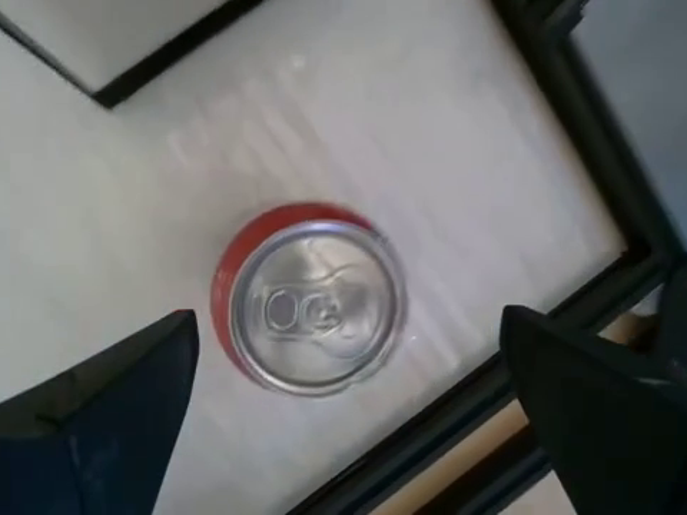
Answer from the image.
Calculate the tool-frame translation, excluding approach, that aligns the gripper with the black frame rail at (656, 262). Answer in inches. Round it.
right 8; down 2
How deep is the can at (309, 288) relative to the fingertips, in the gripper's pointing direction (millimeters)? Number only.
32
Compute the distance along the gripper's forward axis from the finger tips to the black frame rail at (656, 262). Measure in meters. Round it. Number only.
0.17
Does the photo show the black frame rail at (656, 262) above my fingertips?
yes
